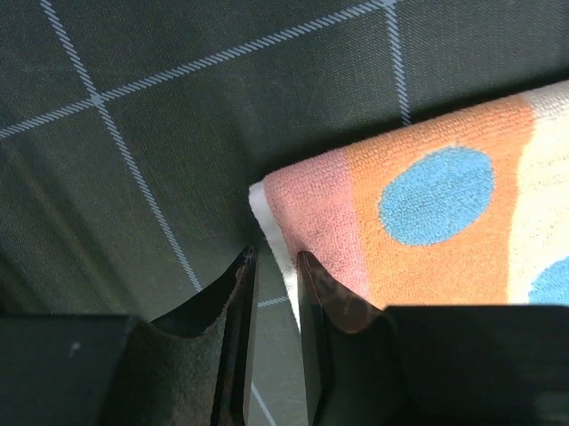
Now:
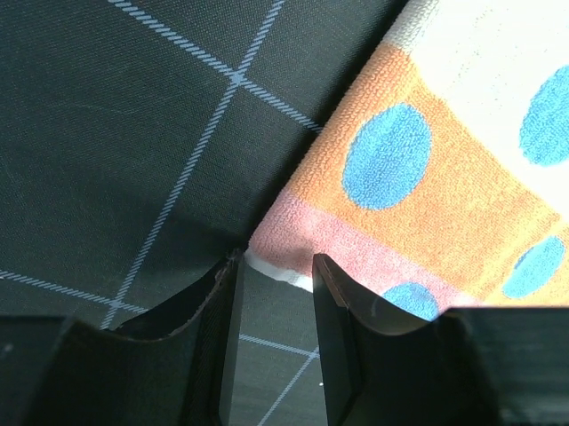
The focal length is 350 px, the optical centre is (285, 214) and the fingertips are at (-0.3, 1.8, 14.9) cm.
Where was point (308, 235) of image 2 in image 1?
[320, 209]
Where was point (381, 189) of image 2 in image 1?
[409, 220]
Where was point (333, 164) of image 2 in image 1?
[400, 159]
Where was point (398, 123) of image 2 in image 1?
[471, 176]
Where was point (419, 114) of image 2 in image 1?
[492, 184]
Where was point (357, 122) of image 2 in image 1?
[449, 139]
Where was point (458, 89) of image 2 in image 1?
[536, 191]
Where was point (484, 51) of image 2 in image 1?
out of view
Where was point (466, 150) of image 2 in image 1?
[495, 250]
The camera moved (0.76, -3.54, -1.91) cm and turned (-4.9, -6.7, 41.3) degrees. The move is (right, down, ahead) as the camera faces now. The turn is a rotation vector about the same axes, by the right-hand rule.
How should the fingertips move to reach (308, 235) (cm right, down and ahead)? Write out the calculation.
Same point in image 1: (320, 209)
Lens distortion: small
Without the rotation = (320, 209) rotated by (4.9, 6.7, -41.3) degrees = (336, 144)
Parallax in y = 144 - 235 = -91 px
Pixels from centre = 144 - 214 = -70 px
Depth = (focal length × move down - pixels from centre × move ahead) / parallax = (350 × (-3.54) - (-70) × (-1.91)) / (-91) = (-1239 - 133.7) / (-91) = -1372.7 / (-91) = 15.1 cm
Right of the camera = (x - centre x) × depth / focal length = (308 - 285) × 15.1 / 350 = 1.0 cm
Down from the camera = (y - centre y) × depth / focal length = (235 - 214) × 15.1 / 350 = 0.9 cm
Offset = (right, down, depth) - fingertips = (1.0, 0.9, 15.1) - (-0.3, 1.8, 14.9) = (1.3, -0.9, 0.2) cm
Between the fingers? maybe
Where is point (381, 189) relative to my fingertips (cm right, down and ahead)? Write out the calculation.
Same point in image 1: (409, 220)
Lens distortion: small
Without the rotation = (409, 220) rotated by (4.9, 6.7, -41.3) degrees = (416, 89)
Parallax in y = 89 - 189 = -100 px
Pixels from centre = 89 - 214 = -125 px
Depth = (focal length × move down - pixels from centre × move ahead) / parallax = (350 × (-3.54) - (-125) × (-1.91)) / (-100) = (-1239 - 238.75) / (-100) = -1477.75 / (-100) = 14.8 cm
Right of the camera = (x - centre x) × depth / focal length = (381 - 285) × 14.8 / 350 = 4.1 cm
Down from the camera = (y - centre y) × depth / focal length = (189 - 214) × 14.8 / 350 = -1.1 cm
Offset = (right, down, depth) - fingertips = (4.1, -1.1, 14.8) - (-0.3, 1.8, 14.9) = (4.4, -2.9, -0.1) cm
Between the fingers? no
